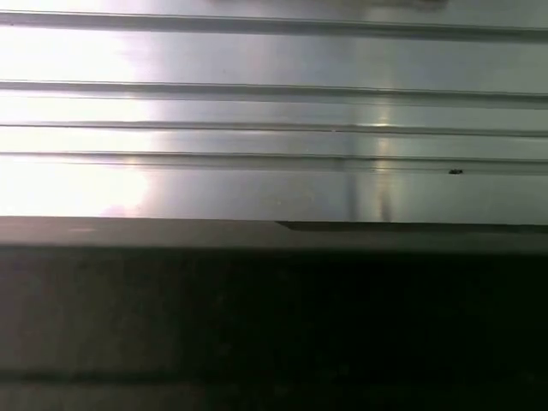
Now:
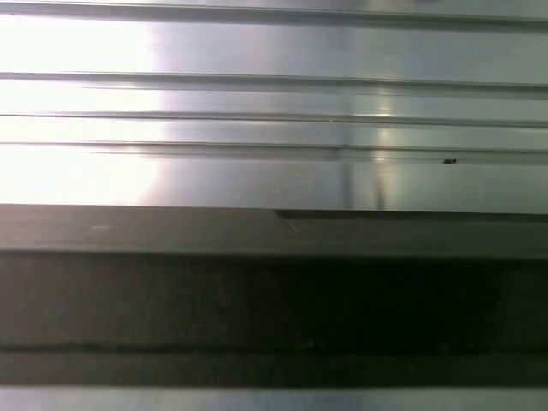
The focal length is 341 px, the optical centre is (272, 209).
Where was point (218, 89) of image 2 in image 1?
[219, 99]
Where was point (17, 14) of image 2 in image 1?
[16, 24]
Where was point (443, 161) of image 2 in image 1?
[449, 171]
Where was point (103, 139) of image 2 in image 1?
[100, 149]
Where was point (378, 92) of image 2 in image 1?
[381, 102]
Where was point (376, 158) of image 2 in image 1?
[380, 169]
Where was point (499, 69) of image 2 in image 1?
[503, 79]
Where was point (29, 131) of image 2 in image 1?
[25, 142]
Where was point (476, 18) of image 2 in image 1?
[479, 28]
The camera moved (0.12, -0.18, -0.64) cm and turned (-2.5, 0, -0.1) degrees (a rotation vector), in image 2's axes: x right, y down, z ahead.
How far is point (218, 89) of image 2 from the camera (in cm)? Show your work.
Match in image 1: (219, 99)
Lens distortion: small
With the camera's turn undone = (219, 99) rotated by (2.5, 0, 0.1) degrees = (218, 82)
Disparity in y = 82 − 89 = -7 px, too small to triangulate
Depth by eye ≈ 20.1 cm
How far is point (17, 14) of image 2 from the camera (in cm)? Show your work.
Match in image 1: (16, 24)
Lens distortion: small
With the camera's turn undone = (16, 24) rotated by (2.5, 0, 0.1) degrees = (10, 4)
Disparity in y = 4 − 14 = -10 px
Pixels from centre = 4 − 209 = -205 px
Depth = (focal length × move down − pixels from centre × move ahead) / disparity = (341 × (-0.18) − (-205) × (-0.64)) / (-10) = (-61.38 − 131.2) / (-10) = -192.58 / (-10) = 19.3 cm
